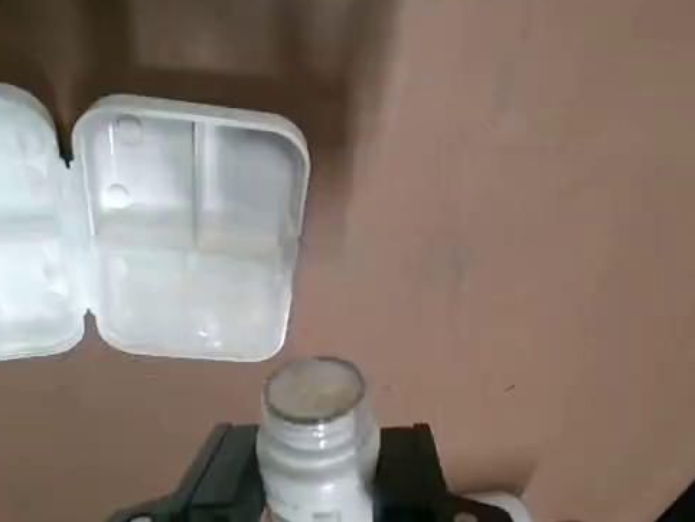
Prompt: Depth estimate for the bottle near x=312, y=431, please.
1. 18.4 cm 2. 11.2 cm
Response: 2

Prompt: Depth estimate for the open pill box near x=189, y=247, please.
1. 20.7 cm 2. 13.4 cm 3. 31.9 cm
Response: 1

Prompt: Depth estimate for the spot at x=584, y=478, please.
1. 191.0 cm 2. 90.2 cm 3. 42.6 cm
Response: 3

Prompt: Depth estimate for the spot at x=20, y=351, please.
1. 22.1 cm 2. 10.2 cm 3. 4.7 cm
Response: 1

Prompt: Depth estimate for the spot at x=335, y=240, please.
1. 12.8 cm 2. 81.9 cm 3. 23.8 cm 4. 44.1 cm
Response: 3

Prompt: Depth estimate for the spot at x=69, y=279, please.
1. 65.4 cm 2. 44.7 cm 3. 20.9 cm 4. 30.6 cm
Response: 3

